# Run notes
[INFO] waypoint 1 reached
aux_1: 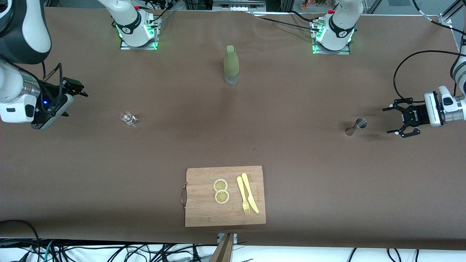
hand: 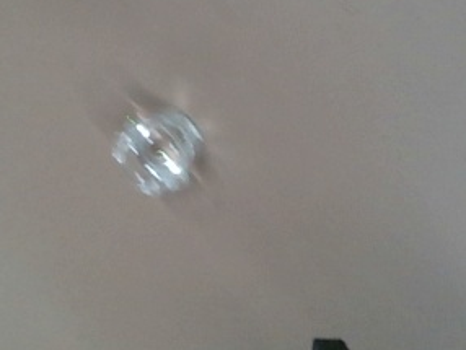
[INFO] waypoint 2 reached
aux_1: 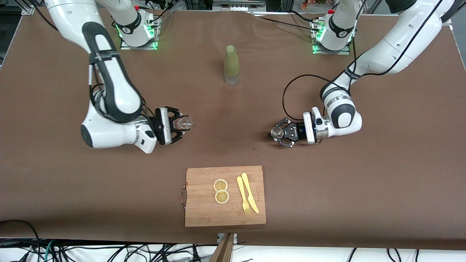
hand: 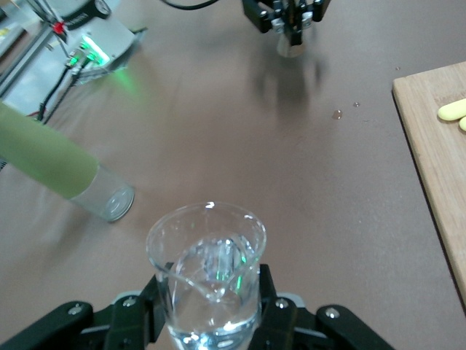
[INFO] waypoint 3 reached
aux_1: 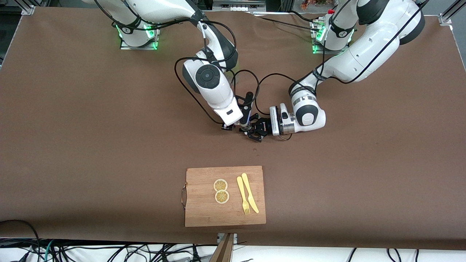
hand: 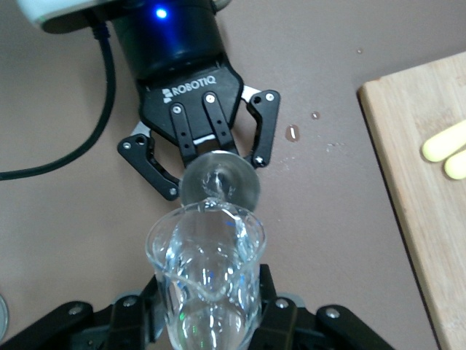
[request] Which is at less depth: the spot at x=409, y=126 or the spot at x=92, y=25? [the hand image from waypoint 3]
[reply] the spot at x=92, y=25
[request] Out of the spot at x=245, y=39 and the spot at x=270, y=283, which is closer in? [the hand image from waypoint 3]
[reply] the spot at x=270, y=283
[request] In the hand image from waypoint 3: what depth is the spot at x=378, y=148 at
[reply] 27.6 cm
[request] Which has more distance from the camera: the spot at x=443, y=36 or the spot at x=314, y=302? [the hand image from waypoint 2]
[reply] the spot at x=443, y=36
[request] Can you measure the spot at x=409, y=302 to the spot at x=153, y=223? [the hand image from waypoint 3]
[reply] 26.5 cm
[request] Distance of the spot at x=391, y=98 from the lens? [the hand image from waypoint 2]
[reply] 37.9 cm
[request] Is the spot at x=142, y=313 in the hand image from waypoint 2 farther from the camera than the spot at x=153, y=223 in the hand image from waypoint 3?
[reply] no
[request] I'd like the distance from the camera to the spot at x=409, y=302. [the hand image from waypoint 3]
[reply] 27.2 cm
